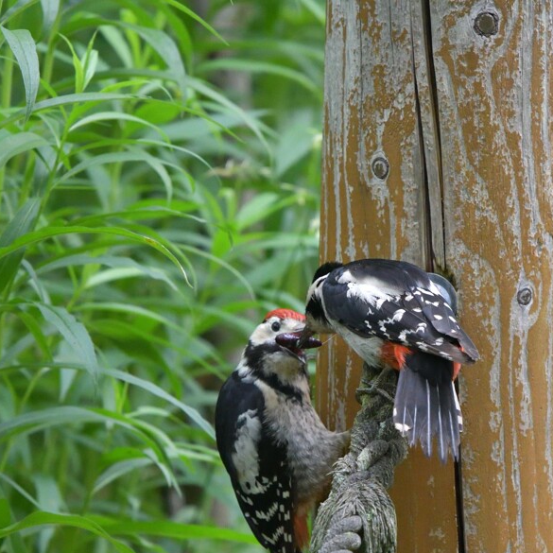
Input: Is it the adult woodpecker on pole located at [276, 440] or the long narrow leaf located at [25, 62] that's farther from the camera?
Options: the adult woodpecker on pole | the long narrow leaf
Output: the adult woodpecker on pole
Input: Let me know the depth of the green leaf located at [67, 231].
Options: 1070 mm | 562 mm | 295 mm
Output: 1070 mm
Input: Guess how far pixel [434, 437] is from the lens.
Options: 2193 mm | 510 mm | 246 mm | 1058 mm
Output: 1058 mm
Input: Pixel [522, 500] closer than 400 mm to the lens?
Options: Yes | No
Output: No
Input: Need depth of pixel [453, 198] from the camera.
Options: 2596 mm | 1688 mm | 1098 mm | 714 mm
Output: 1098 mm
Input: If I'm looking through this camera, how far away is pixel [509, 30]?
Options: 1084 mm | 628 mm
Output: 1084 mm
